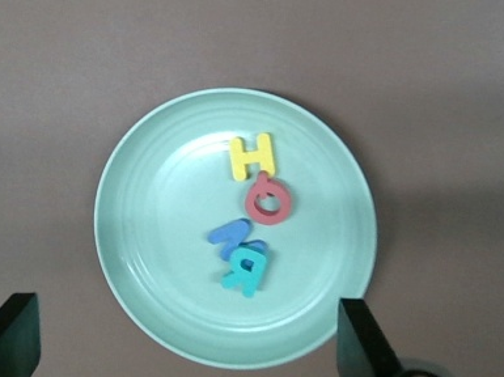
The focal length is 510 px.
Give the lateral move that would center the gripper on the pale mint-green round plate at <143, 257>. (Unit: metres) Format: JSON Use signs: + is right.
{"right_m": -0.05}

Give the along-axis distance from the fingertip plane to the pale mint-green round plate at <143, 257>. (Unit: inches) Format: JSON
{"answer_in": 8}

